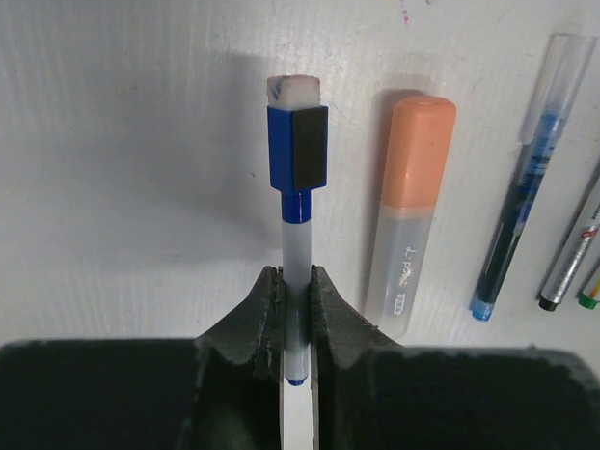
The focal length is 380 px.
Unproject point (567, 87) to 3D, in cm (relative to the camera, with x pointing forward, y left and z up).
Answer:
(15.7, -11.2, 5.7)

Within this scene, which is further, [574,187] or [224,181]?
[574,187]

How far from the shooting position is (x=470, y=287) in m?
0.203

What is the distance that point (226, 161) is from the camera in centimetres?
14.0

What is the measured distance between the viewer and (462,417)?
30mm

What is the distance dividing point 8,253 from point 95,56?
3.06 inches

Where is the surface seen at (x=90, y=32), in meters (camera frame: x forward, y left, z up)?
(0.112, 0.063, 0.058)

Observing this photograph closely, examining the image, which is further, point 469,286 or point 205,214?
point 469,286

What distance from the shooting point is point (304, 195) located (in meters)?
0.107

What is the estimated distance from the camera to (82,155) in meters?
0.127

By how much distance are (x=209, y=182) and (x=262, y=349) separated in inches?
3.32

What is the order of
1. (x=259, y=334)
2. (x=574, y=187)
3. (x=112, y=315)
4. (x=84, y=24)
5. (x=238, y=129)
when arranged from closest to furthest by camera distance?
(x=259, y=334) → (x=84, y=24) → (x=238, y=129) → (x=112, y=315) → (x=574, y=187)

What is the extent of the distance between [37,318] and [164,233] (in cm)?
6.2

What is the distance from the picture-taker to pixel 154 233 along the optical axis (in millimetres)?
145

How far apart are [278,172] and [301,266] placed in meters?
0.033

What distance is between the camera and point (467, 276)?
0.655 feet

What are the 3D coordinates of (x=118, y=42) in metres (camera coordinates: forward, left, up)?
(0.115, 0.056, 0.056)

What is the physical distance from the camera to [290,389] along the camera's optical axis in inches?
8.03

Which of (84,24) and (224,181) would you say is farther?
(224,181)

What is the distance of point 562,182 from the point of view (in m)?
0.187

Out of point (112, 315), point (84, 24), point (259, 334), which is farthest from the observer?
point (112, 315)

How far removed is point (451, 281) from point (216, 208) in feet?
0.422

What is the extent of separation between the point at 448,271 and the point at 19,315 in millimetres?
193
